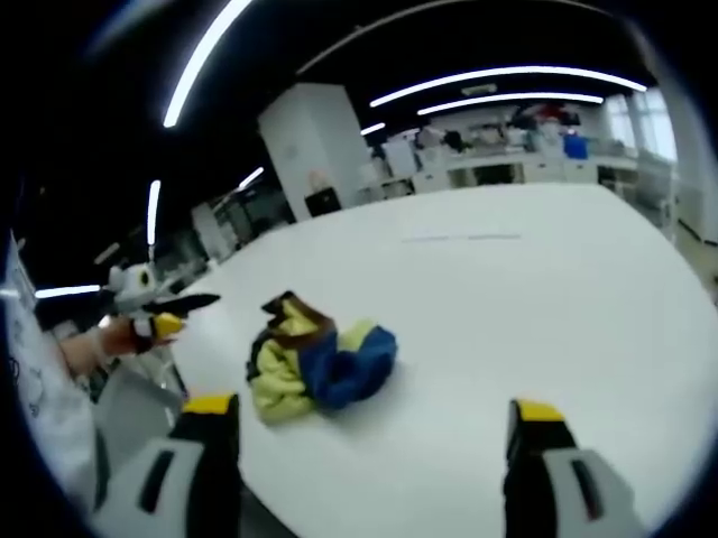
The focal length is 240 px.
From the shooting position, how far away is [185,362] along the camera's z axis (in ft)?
1.397

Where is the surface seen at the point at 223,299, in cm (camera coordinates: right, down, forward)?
(-51.3, 3.9, 71.9)

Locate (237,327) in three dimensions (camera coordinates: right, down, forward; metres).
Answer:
(-0.308, 0.092, 0.485)

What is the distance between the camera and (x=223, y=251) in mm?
4862

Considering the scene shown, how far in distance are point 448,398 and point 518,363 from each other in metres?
0.082

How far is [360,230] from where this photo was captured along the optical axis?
32.48 inches

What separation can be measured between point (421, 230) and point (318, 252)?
1.122 feet

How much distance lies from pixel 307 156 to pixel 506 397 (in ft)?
10.374

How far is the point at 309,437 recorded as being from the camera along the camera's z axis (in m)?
0.204

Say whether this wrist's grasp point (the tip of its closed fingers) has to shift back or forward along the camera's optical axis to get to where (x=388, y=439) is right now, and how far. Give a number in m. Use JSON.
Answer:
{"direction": "forward", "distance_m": 0.054}

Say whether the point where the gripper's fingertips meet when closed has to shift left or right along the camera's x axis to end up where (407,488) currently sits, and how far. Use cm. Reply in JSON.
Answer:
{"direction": "right", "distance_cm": 2.0}

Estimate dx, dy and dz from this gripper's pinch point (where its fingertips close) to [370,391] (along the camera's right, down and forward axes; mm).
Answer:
(-9, 53, 104)

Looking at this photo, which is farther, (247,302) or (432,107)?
(432,107)

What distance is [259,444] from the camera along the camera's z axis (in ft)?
0.676

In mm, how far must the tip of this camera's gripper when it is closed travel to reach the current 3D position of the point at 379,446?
101

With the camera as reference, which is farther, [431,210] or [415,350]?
[431,210]

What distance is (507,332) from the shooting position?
236 mm

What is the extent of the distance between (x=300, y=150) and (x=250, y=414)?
316.0 cm

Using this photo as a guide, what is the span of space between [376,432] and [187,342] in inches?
24.54

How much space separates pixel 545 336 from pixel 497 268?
17.0cm

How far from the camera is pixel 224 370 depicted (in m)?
0.353

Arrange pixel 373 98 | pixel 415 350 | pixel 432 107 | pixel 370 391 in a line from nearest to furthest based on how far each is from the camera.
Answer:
pixel 370 391, pixel 415 350, pixel 373 98, pixel 432 107

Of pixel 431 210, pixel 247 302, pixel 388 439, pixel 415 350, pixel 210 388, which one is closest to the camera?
pixel 388 439

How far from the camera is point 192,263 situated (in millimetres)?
4236

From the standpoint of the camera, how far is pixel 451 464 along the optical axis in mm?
141

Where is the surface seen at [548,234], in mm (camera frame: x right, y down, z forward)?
(377, -114, 381)

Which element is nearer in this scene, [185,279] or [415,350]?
[415,350]
